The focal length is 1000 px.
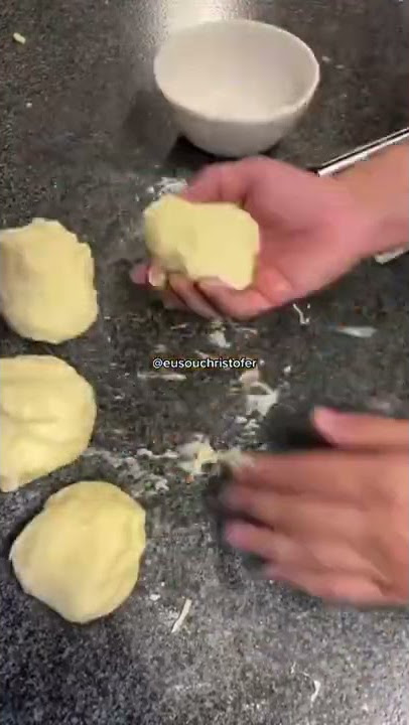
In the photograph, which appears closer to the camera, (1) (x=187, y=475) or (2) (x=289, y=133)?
(1) (x=187, y=475)

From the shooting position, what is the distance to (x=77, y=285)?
0.95m

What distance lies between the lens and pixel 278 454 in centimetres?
92

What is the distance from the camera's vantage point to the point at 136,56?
1170mm

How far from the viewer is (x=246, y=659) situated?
0.83 metres

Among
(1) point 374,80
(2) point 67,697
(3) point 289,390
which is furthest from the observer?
(1) point 374,80

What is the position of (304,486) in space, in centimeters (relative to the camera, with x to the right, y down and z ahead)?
(8, 10, 84)

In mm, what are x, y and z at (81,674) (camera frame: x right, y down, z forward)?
(-100, 253, 813)

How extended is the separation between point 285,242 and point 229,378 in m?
0.14

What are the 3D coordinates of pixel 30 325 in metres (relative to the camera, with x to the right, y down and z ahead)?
(-0.16, -0.03, 0.93)

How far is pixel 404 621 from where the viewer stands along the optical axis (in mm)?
856

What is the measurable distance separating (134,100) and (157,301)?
28 centimetres

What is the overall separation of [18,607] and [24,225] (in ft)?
1.28

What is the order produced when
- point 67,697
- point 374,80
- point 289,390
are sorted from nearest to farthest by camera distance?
point 67,697
point 289,390
point 374,80

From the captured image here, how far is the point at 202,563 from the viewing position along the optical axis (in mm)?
869

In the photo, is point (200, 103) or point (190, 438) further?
point (200, 103)

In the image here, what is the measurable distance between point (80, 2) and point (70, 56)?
0.10m

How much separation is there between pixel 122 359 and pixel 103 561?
0.21 meters

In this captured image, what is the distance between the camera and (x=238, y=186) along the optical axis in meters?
0.98

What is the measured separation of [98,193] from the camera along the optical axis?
1.05 metres

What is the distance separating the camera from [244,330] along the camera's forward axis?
987mm

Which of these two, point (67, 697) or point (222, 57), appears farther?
point (222, 57)

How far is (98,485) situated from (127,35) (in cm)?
58
